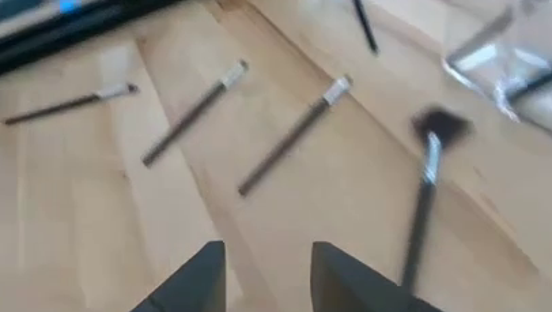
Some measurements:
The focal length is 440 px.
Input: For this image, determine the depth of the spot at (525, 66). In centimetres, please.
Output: 34.4 centimetres
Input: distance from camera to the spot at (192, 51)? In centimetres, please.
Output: 45.4 centimetres
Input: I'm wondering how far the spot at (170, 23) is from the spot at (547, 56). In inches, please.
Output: 14.4 inches
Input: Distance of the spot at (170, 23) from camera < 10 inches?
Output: no
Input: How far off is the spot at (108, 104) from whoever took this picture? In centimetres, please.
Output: 41.1 centimetres
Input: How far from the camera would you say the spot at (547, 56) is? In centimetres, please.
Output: 34.8 centimetres
